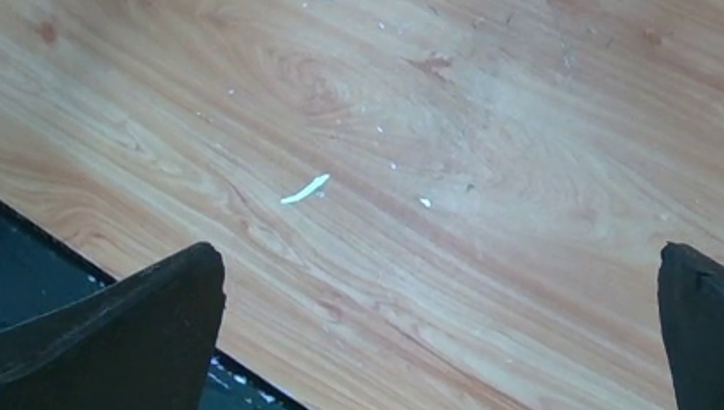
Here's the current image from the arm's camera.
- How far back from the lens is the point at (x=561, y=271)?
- 367 mm
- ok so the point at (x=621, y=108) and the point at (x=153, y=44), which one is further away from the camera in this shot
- the point at (x=153, y=44)
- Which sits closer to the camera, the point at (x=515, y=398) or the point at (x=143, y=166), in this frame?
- the point at (x=515, y=398)
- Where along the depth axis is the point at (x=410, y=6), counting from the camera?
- 391 mm
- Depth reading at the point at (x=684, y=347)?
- 127 mm
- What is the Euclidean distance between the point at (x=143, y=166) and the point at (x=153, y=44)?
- 73 mm
